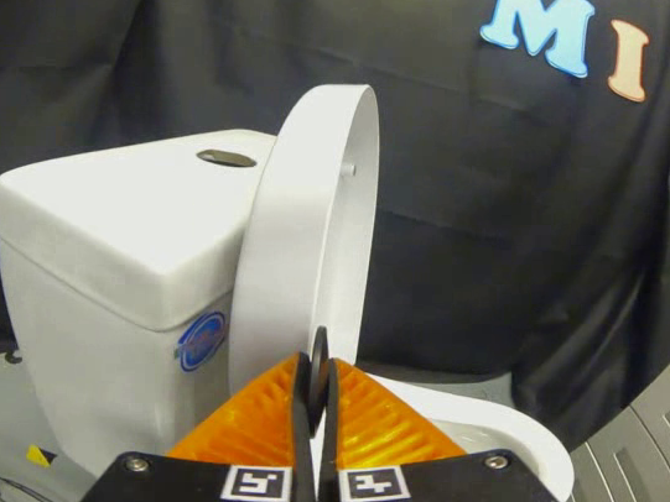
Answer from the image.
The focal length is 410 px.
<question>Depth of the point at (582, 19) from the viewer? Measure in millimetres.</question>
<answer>865 millimetres</answer>
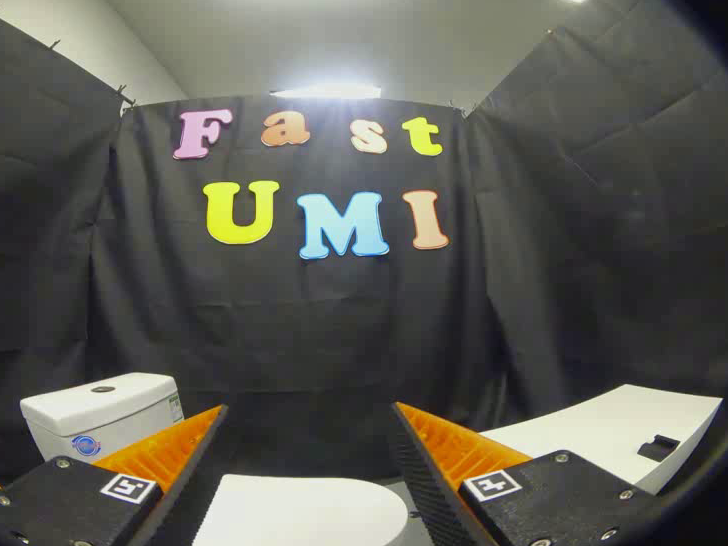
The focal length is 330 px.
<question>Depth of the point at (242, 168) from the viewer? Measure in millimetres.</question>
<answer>1277 millimetres</answer>
